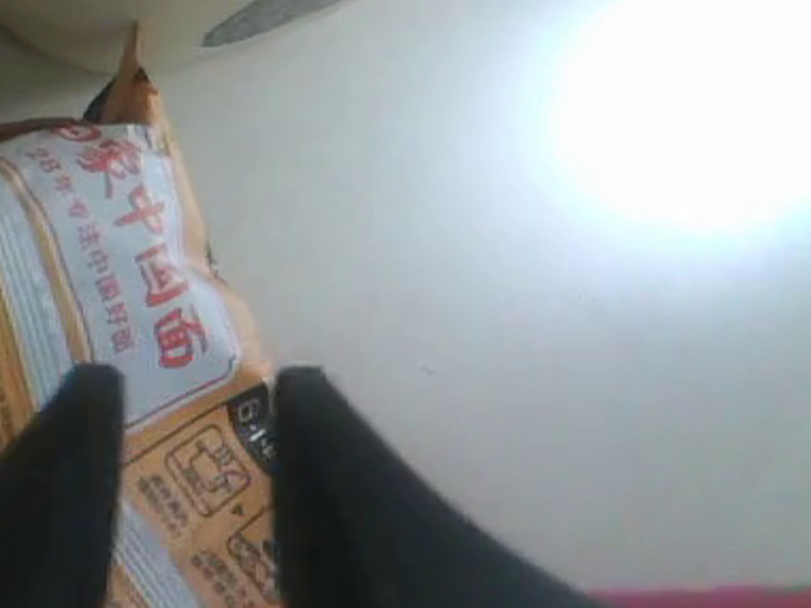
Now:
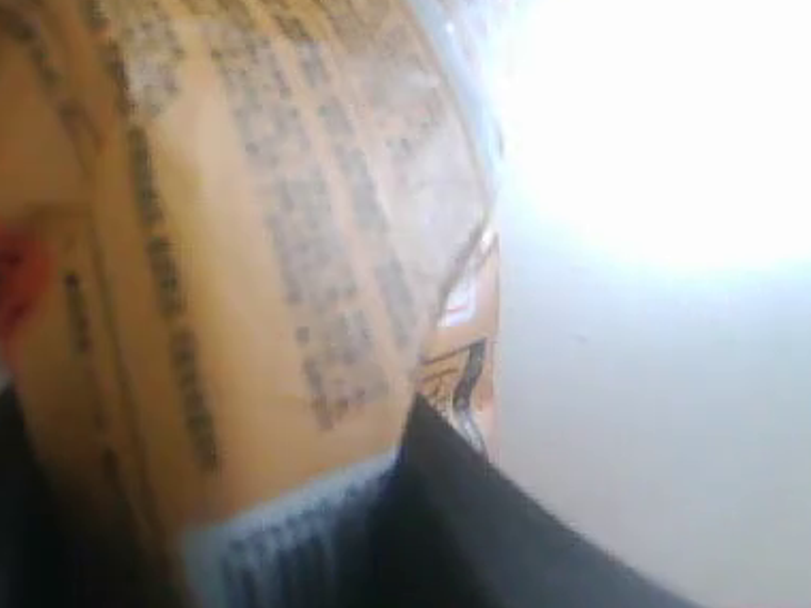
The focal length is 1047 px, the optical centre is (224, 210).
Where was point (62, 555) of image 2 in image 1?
on the gripper
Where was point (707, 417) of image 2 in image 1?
[566, 431]
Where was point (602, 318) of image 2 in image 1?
[459, 350]
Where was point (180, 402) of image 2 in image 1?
moved
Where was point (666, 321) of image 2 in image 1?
[523, 347]
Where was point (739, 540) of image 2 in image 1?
[603, 542]
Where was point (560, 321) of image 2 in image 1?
[416, 355]
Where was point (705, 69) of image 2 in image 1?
[554, 117]
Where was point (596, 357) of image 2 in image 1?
[453, 385]
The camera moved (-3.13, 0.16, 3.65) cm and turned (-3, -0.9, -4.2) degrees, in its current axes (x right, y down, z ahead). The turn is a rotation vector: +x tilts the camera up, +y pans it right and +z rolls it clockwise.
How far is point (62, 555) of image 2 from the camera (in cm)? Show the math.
Same point in image 1: it moves with the camera, so can't triangulate
Depth ≈ 7.8 cm
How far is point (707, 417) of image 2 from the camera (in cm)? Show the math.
Same point in image 1: (566, 431)
Lens distortion: small
Corrected for the turn = (566, 431) rotated by (3, 0.9, 4.2) degrees = (566, 400)
Disparity in x = 566 − 707 = -141 px
Pixels from centre = 566 − 224 = 342 px
Depth = (focal length × move right − pixels from centre × move ahead) / disparity = (1047 × (-3.13) − 342 × 3.65) / (-141) = (-3277.11 − 1248.3) / (-141) = -4525.41 / (-141) = 32.1 cm
